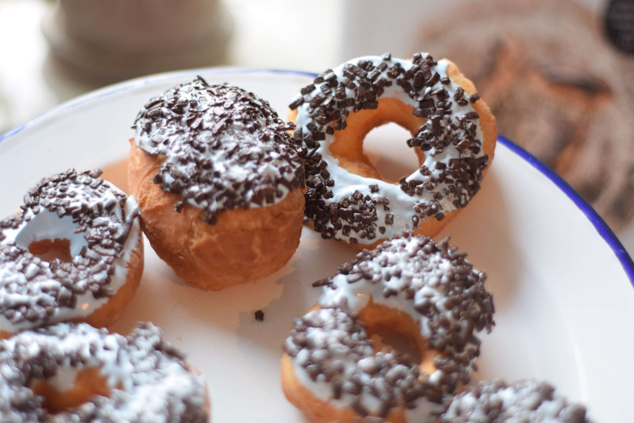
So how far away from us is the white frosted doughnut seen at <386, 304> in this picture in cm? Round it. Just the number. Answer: 29
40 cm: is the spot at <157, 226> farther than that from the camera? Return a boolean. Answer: False
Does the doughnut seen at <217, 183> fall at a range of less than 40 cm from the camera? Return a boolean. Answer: True
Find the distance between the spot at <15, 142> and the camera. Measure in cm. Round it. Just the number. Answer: 36
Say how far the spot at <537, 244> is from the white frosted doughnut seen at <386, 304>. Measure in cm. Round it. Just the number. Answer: 9
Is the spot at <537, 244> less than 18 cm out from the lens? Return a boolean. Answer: False
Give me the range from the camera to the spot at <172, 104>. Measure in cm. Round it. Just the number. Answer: 32
